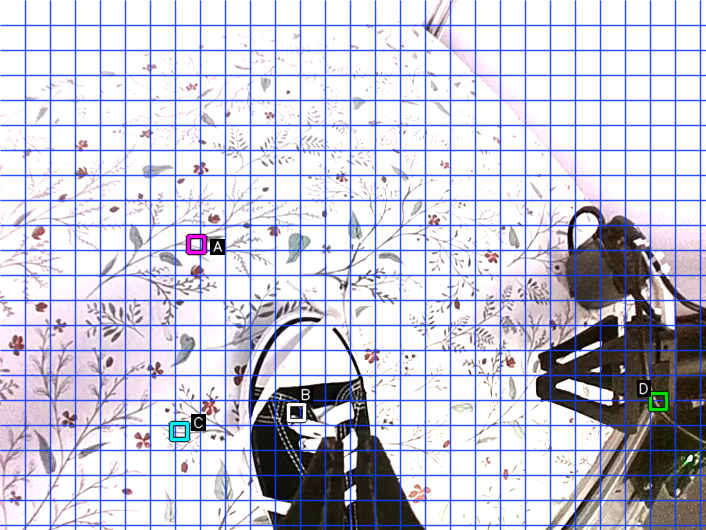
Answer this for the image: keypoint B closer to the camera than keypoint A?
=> Yes
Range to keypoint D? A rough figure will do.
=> It's about 0.18 m away.
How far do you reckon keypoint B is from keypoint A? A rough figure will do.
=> approx 0.17 m
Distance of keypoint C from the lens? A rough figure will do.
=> Somewhere near 0.23 m.
